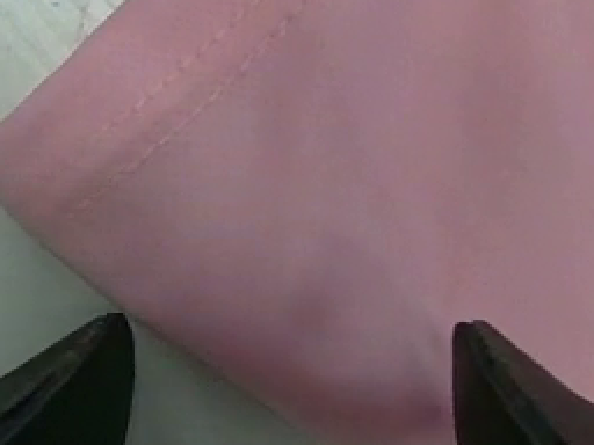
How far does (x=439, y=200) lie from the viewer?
0.534ft

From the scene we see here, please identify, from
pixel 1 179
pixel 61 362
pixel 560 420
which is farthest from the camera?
pixel 1 179

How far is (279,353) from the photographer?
15.8 centimetres

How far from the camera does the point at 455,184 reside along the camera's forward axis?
16.3cm

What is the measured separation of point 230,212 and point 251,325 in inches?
0.78

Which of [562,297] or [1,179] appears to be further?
[562,297]

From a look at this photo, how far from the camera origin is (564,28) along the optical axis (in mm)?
166

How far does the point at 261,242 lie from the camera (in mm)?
157

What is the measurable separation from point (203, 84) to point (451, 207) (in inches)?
1.92

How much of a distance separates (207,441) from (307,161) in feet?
0.168

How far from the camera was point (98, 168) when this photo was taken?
0.150 metres

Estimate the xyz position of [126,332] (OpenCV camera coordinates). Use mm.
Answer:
(-27, 17, 145)

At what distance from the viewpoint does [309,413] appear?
160mm

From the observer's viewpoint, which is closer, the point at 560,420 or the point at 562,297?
the point at 560,420

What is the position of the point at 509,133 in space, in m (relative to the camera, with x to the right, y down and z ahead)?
(0.039, -0.016, 0.165)

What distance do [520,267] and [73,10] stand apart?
9.0 centimetres

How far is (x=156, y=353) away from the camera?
155mm

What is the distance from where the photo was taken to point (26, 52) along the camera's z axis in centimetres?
14.8

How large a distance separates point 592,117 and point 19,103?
0.333 ft

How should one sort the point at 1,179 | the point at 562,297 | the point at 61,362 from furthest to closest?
the point at 562,297, the point at 1,179, the point at 61,362

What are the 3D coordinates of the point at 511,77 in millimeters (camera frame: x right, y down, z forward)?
(39, -26, 164)

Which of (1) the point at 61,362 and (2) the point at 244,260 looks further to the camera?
(2) the point at 244,260

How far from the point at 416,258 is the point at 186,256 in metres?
0.041
